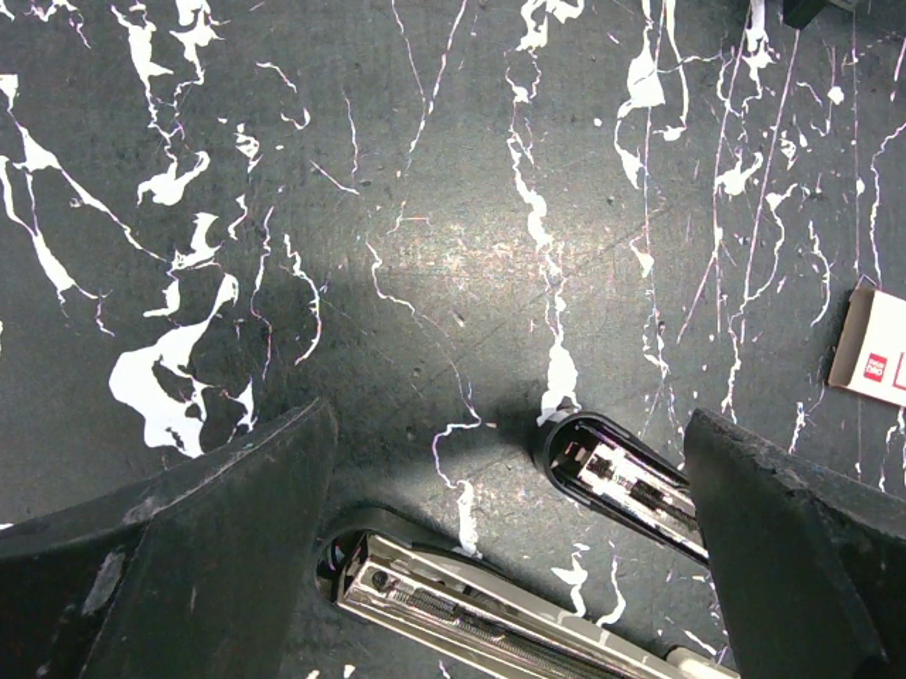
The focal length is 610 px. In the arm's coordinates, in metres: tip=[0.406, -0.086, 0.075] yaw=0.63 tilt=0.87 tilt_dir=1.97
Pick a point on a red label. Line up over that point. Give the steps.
Red label: at (876, 361)
Where the gripper would land: (462, 391)
Error right in the picture: about 0.157 m
Error up in the picture: about 0.008 m
Picture right, in the arm's axes = (cos(yaw), sin(yaw)) = (cos(0.63), sin(0.63)) = (0.808, 0.589)
Picture up, in the arm's axes = (-sin(yaw), cos(yaw)) = (-0.589, 0.808)
Move = error right * picture right + error up * picture up = 0.157 * (0.808, 0.589) + 0.008 * (-0.589, 0.808) = (0.122, 0.099) m
Target = tip + move = (0.406, -0.086) + (0.122, 0.099) = (0.528, 0.013) m
Length of the move = sqrt(0.122^2 + 0.099^2) = 0.157 m
Already lined up (within 0.02 m)? 0.157 >= 0.02, so no
